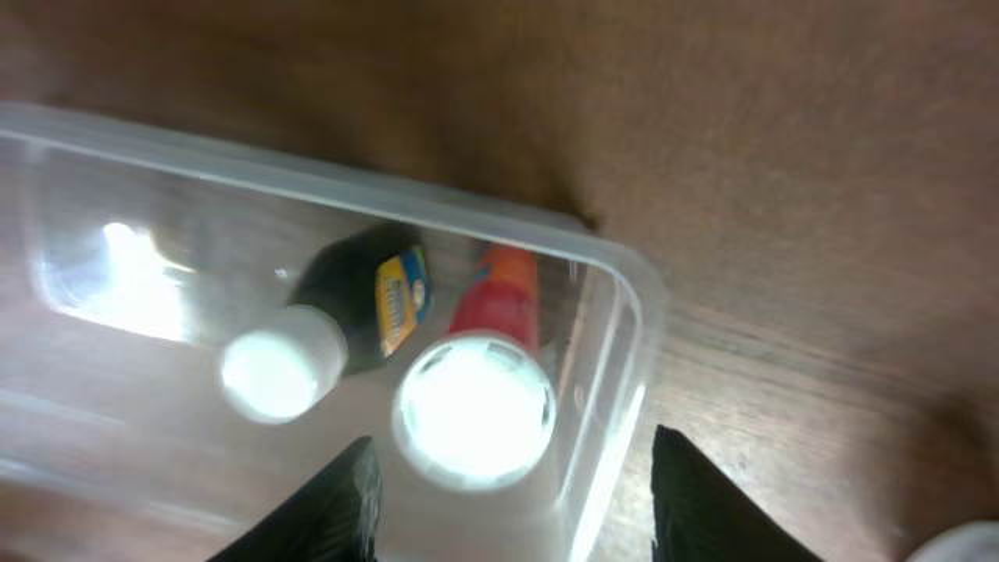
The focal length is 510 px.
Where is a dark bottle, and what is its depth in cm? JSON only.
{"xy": [331, 336], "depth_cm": 15.6}
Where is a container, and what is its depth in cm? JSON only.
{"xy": [133, 453], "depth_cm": 31.3}
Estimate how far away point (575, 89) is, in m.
0.22
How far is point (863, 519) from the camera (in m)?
0.27
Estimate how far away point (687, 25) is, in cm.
21.0
